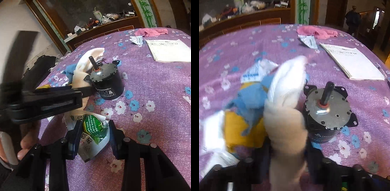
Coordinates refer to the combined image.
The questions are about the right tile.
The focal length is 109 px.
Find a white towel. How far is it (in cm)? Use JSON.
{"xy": [286, 116], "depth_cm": 10.3}
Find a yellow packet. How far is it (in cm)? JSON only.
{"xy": [239, 130], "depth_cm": 12.8}
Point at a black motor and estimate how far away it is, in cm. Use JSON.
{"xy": [327, 113], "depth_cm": 11.2}
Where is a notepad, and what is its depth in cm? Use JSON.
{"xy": [353, 63], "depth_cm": 25.9}
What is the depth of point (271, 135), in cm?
10.5
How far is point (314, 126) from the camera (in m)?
0.114
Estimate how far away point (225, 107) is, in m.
0.180
